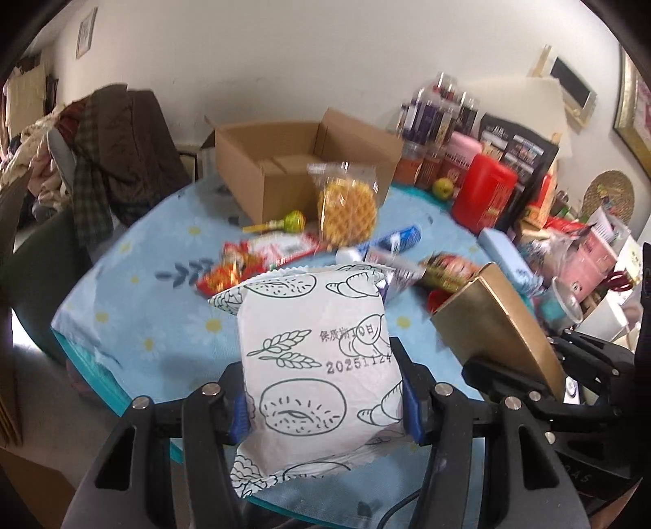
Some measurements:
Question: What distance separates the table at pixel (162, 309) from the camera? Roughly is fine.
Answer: 8 in.

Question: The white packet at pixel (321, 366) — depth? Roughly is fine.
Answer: 3 in.

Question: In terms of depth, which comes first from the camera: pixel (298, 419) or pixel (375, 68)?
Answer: Pixel (298, 419).

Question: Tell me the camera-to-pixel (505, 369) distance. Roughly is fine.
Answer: 4 in.

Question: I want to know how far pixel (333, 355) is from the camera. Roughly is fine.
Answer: 3 in.

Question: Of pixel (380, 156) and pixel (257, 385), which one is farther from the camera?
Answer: Pixel (380, 156).

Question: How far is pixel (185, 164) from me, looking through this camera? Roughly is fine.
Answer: 33 in.

